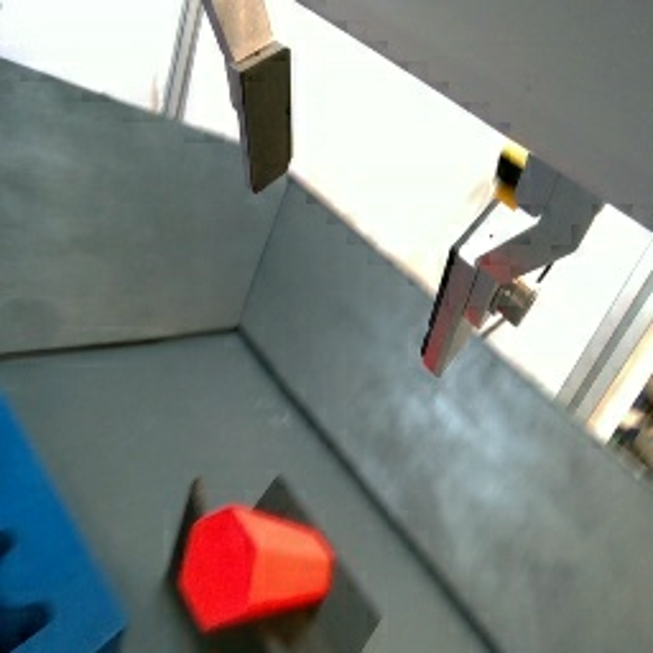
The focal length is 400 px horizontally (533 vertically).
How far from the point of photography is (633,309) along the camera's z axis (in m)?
0.458

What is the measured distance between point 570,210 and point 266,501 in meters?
0.303

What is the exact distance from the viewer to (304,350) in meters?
0.521

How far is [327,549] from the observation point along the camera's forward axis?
1.042 ft

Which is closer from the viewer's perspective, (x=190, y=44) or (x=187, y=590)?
(x=187, y=590)

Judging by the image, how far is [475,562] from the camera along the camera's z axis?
1.302 ft

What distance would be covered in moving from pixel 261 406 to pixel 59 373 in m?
0.205

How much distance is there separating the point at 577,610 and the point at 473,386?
18.8 centimetres

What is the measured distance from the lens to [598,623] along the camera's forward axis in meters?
0.364

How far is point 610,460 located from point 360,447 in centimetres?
26.3

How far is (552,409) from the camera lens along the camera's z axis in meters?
0.447

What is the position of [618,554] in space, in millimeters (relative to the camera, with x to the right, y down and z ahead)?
(290, 164, 382)

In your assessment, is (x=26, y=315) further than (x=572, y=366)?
No

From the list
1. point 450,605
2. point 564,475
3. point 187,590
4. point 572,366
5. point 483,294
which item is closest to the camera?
point 483,294

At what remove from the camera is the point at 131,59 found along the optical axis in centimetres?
92.0

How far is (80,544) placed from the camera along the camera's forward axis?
0.224m

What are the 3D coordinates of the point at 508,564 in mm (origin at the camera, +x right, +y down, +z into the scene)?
(188, 175, 392)

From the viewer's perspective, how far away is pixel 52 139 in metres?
0.390

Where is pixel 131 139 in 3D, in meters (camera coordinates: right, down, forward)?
(-0.214, -0.163, 0.452)

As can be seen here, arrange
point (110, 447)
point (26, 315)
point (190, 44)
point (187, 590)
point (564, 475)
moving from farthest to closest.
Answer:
point (190, 44) → point (564, 475) → point (26, 315) → point (110, 447) → point (187, 590)

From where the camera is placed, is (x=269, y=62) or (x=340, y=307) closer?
(x=269, y=62)

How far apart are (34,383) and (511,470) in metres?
0.470

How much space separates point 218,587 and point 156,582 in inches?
5.08
